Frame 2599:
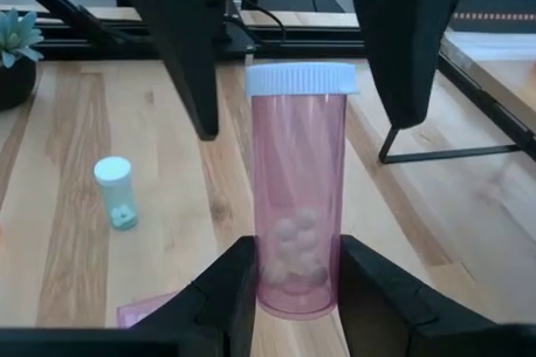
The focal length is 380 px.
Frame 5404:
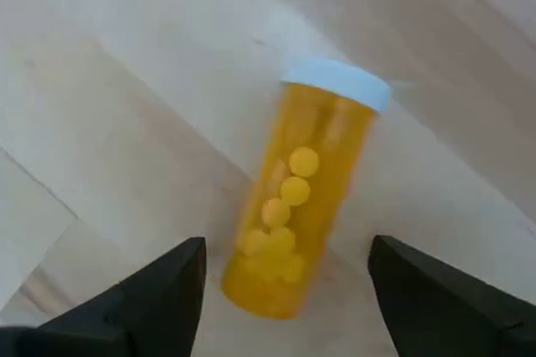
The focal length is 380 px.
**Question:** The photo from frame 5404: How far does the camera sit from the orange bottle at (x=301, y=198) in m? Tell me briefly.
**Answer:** About 0.094 m from the camera.

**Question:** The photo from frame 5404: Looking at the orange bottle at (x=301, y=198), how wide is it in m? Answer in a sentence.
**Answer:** I'd estimate 0.022 m.

